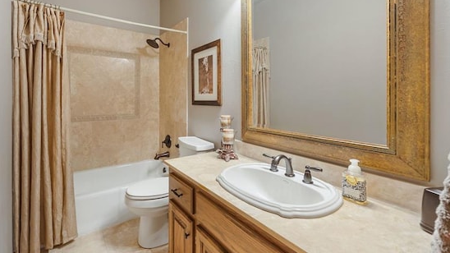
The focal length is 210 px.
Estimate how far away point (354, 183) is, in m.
0.821
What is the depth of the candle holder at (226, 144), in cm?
143.8
